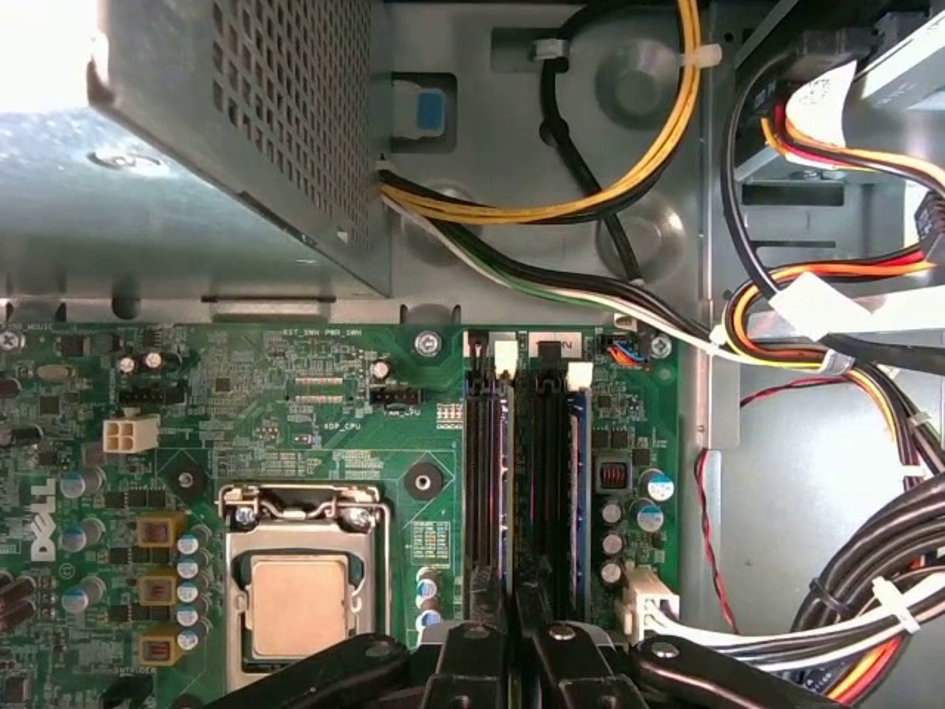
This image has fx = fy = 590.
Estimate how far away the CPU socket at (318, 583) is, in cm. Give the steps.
Actual size ≈ 5.0 cm
Edge pixels: (225, 588), (389, 580)
Apparent size = √((389 - 225)² + (588 - 580)²) = 164 px
Depth = focal length · actual size / apparent size = 590 · 5.0 / 164 = 18.0 cm
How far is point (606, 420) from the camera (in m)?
0.18
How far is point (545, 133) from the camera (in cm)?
19.2
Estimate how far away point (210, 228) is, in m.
0.09
